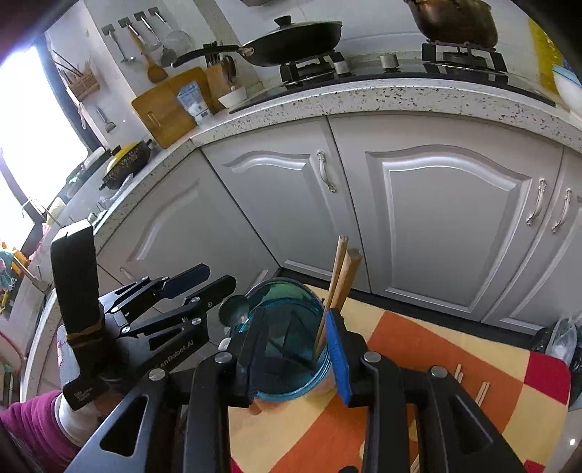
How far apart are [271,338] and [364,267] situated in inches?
20.88

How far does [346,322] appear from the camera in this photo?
32.7cm

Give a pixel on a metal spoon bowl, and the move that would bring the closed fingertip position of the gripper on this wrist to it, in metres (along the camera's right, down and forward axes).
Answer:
(232, 309), offset (-0.064, 0.018, 0.097)

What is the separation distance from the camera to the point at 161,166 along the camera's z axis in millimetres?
512

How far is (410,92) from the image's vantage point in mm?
218

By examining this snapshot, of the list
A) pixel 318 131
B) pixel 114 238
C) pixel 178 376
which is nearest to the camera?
pixel 178 376

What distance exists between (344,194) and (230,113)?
384 millimetres

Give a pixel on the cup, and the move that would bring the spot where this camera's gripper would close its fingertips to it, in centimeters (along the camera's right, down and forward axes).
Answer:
(287,338), offset (-0.8, 5.6, 11.8)

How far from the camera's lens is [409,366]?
0.813ft

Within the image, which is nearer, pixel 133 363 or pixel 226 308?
pixel 133 363

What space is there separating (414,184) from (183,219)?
636 millimetres

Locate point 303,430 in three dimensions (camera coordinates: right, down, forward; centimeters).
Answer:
(1.5, 23.9, 24.3)

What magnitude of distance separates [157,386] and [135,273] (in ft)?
2.082

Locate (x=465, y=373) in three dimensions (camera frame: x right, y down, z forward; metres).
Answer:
(0.230, 0.154, 0.203)

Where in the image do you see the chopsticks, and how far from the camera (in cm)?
(342, 276), 12.3 cm

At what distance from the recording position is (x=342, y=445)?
0.213m

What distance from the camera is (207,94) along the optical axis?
73.1cm

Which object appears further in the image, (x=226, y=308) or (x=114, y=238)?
(x=114, y=238)

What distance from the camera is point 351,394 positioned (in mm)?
65

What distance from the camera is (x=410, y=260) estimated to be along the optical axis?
1.803 ft
